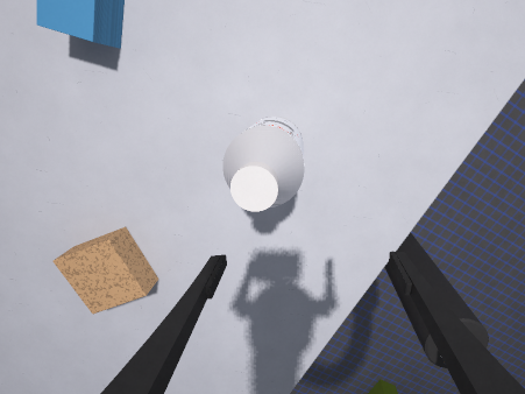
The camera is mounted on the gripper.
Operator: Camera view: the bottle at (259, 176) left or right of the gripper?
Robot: Looks like left.
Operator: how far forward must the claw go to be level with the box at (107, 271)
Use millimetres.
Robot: Approx. 187mm.
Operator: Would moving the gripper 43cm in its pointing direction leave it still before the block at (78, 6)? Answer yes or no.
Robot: No.
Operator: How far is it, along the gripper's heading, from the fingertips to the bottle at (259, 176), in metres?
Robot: The bottle at (259, 176): 0.050m.
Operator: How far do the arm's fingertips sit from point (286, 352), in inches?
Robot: The gap is 14.4in.
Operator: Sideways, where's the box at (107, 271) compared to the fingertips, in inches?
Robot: Maybe 9.3in to the left.
